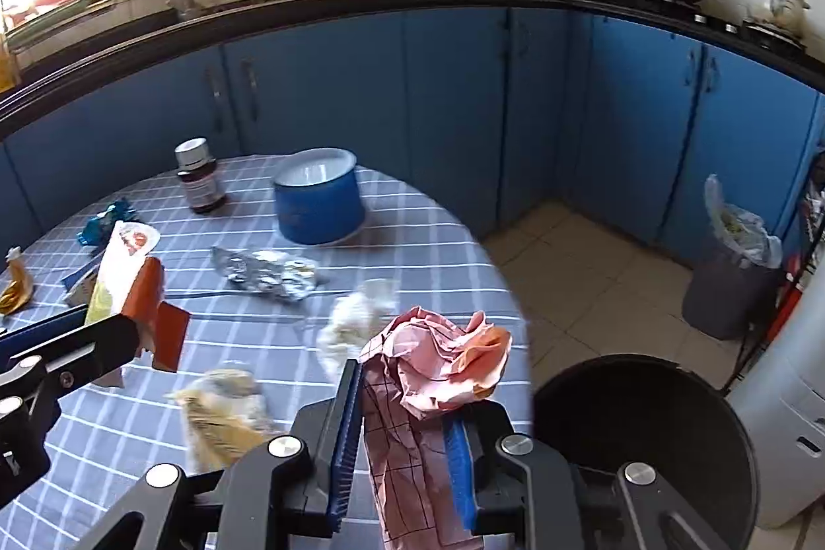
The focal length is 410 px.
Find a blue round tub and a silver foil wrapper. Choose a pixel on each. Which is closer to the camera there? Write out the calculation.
Blue round tub: pixel (318, 205), depth ≈ 30.8 cm
Silver foil wrapper: pixel (269, 275), depth ≈ 26.1 cm
Comparison: 26.1 < 30.8
Answer: silver foil wrapper
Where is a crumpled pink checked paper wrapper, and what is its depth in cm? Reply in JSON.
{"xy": [434, 387], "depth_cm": 10.0}
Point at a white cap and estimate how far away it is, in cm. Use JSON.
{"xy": [192, 153], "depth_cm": 34.6}
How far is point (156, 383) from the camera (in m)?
0.223
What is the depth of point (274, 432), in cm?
19.3
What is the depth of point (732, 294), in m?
0.824
